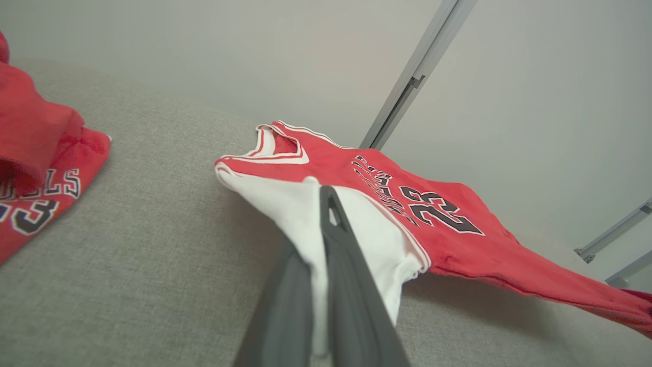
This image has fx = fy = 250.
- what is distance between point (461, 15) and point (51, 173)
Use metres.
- They're about 0.729 m apart.
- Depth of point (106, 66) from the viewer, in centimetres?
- Point (106, 66) sits about 60.1 cm away.
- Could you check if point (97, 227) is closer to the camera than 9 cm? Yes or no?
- No.
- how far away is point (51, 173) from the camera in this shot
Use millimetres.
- Maybe 164 mm.
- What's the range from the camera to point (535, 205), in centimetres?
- Estimated at 87.8 cm.
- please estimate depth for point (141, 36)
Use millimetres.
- About 568 mm.
